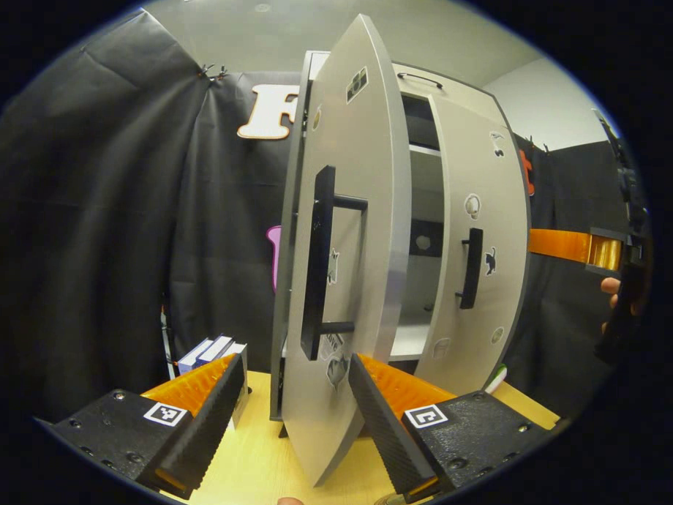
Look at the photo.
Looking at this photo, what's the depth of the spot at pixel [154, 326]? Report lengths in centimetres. 49 centimetres
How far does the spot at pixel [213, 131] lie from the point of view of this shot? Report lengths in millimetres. 647 millimetres
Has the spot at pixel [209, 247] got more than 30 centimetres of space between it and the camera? yes
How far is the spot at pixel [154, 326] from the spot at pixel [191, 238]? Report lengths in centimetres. 33 centimetres
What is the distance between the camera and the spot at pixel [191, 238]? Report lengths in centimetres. 62 centimetres
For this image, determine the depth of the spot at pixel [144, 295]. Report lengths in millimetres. 458 millimetres
